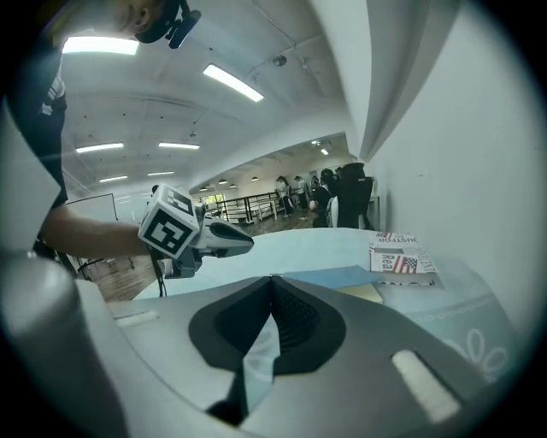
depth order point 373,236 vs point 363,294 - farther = point 373,236
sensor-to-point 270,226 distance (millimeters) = 3667
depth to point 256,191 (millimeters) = 4942
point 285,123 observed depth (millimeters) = 2892
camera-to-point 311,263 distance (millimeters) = 403
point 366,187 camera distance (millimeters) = 1112
